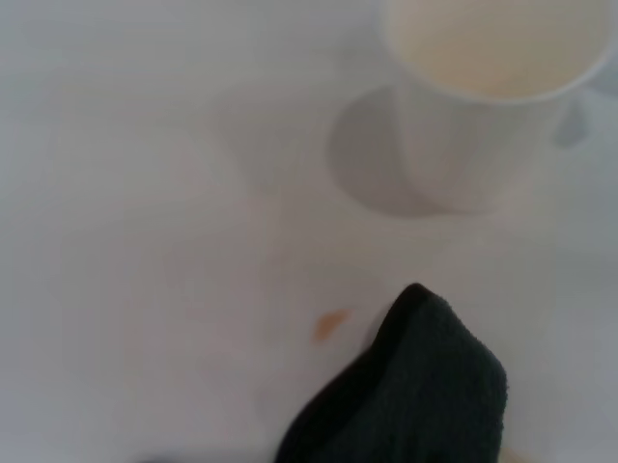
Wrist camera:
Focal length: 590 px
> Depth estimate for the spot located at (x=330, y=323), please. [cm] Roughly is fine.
23
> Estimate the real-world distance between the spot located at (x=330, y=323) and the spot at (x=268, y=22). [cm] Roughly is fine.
17
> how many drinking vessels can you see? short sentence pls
There is one cup in view.
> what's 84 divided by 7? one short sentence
84 divided by 7 is 12.
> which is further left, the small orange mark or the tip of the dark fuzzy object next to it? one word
Mark
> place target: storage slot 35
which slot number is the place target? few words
Storage slot 35
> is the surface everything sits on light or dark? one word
Light
